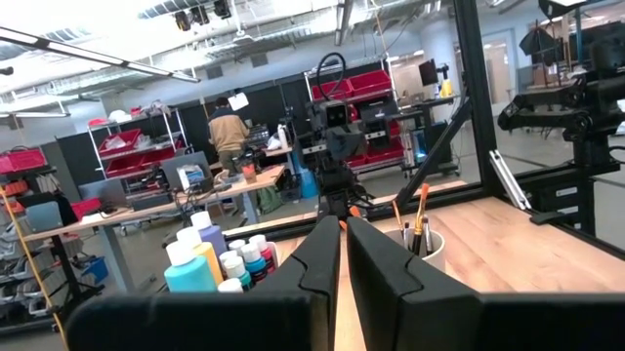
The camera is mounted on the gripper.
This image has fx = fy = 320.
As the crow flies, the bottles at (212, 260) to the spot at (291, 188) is 344 cm.
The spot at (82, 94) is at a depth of 468 cm.
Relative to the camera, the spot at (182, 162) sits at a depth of 253 cm.
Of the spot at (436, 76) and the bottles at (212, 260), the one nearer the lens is the bottles at (212, 260).
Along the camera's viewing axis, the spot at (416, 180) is 75 cm out.
